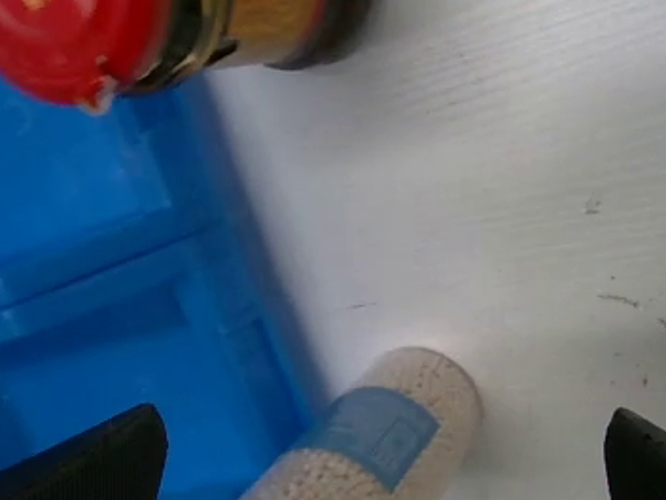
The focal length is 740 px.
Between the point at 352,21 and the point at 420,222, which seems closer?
the point at 352,21

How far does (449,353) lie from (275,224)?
9.8 cm

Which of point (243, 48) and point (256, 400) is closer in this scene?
point (243, 48)

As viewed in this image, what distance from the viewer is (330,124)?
12.49 inches

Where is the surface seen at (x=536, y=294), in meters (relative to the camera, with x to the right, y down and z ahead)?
(0.083, 0.018, 0.297)

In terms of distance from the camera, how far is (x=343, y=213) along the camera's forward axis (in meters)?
0.327

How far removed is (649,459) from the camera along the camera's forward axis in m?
0.113

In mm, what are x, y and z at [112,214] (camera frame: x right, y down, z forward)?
(-107, -16, 382)

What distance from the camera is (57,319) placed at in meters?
0.277

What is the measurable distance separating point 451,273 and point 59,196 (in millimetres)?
208

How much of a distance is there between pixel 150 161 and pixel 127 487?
0.185 metres

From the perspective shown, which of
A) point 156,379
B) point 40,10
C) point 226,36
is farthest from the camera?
point 156,379

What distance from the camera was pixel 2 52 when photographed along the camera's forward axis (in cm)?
20.3

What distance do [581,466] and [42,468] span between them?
25.8cm

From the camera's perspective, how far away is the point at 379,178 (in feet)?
1.031

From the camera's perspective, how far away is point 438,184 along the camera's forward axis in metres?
0.303

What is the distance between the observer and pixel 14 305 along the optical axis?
0.892 ft

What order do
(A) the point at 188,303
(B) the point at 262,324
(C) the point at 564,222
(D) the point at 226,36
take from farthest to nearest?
(B) the point at 262,324, (A) the point at 188,303, (C) the point at 564,222, (D) the point at 226,36

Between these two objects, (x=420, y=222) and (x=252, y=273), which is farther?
(x=252, y=273)

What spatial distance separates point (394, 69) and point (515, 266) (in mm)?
91

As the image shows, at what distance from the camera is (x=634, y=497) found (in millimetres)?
120

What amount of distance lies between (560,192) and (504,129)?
3.2 centimetres

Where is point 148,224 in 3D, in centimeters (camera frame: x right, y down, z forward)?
(-7.0, -0.9, 29.5)
